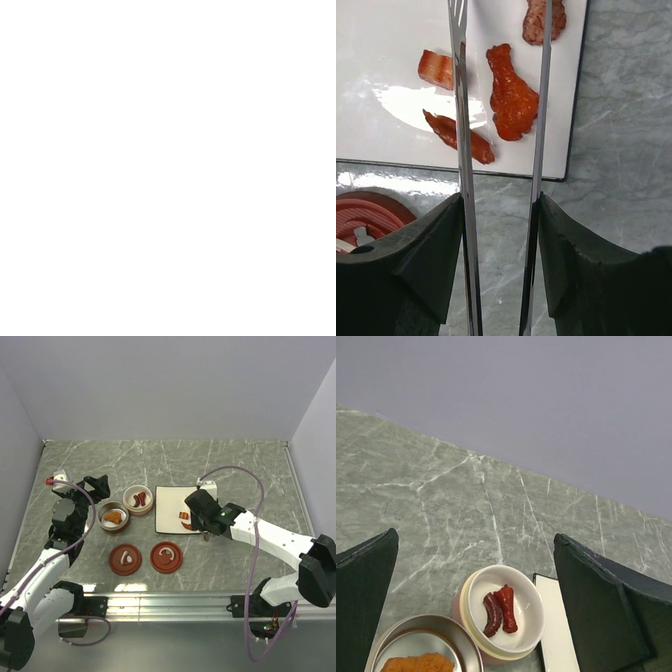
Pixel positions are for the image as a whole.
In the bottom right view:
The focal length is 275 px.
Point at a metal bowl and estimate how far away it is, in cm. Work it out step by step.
Location: (437, 626)
Endpoints: (377, 643), (474, 643)
Span in pixels = 474 - 377 = 97 px
Actual span ≈ 10.2 cm
Distance = focal length · actual span / span in pixels = 275 · 10.2 / 97 = 28.9 cm
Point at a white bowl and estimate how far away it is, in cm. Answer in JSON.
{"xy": [473, 588], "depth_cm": 35.5}
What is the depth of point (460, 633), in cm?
30.4
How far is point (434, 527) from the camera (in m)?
0.430
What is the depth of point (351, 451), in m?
0.450
